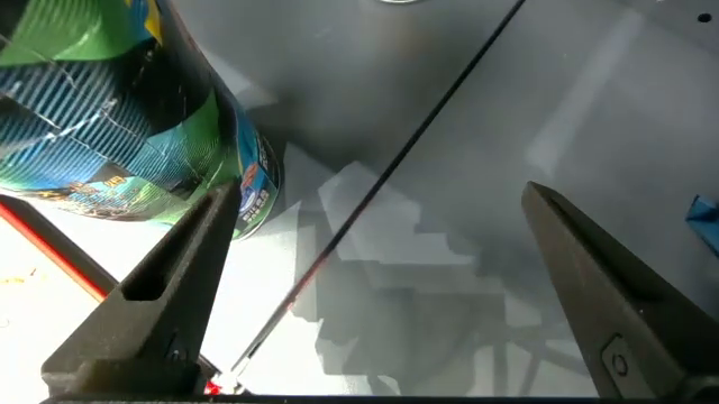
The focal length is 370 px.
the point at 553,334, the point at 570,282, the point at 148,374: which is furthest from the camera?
the point at 553,334

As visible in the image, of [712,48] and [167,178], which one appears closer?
[167,178]

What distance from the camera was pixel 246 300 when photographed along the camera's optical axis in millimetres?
181

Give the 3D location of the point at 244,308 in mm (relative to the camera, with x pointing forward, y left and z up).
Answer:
(180, 56, -53)

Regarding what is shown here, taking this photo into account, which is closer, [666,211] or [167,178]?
[167,178]

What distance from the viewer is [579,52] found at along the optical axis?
22.7cm

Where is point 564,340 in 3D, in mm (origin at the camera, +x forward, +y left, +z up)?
(181, -104, -70)

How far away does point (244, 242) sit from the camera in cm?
18.8

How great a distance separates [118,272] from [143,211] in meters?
0.093

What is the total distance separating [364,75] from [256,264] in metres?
0.125

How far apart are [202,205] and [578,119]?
214 millimetres

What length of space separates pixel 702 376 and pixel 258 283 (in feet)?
0.537

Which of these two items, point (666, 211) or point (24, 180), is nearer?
point (24, 180)

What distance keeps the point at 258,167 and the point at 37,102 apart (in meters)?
0.091

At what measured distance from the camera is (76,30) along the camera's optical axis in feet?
0.221

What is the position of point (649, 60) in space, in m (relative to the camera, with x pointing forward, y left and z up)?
(0.224, -0.182, 0.088)

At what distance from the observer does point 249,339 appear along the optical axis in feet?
0.575

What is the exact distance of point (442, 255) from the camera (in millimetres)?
191

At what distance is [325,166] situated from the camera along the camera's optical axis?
202mm

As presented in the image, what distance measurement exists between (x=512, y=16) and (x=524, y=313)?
183mm

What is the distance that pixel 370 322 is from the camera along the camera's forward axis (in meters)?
0.180

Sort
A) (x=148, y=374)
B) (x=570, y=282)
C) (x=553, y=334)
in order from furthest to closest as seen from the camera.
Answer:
(x=553, y=334) → (x=570, y=282) → (x=148, y=374)

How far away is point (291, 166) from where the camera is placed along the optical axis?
0.660 feet
